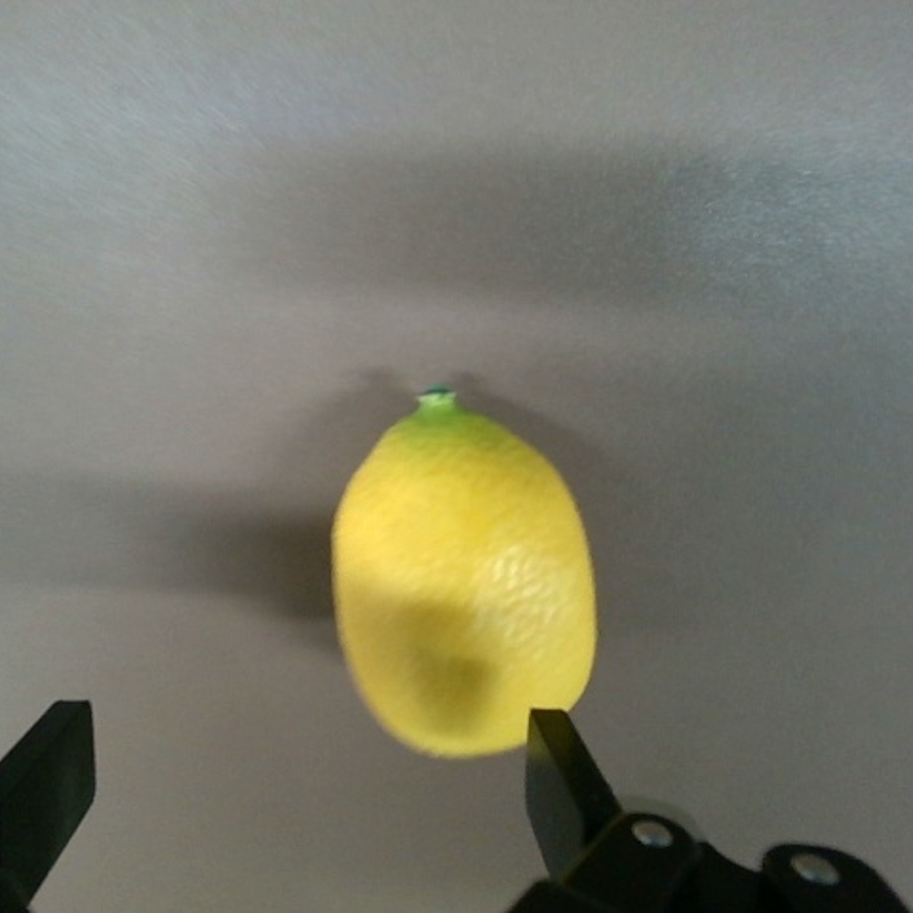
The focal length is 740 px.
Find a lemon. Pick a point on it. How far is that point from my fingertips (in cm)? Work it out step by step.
Where the fingertips would meet: at (311, 743), depth ~ 16.4 cm
Lemon: at (459, 546), depth ~ 15.8 cm
Ahead = object depth - fingertip depth = 15.8 - 16.4 = -0.6 cm
Right of the fingertips ~ 3.2 cm
Down from the fingertips ~ -4.5 cm
Straight-line distance = sqrt(ahead**2 + right**2 + down**2) = sqrt((-0.6)**2 + 3.2**2 + (-4.5)**2) = 5.6 cm
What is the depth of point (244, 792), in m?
0.247
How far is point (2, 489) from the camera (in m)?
0.211
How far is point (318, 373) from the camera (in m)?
0.198
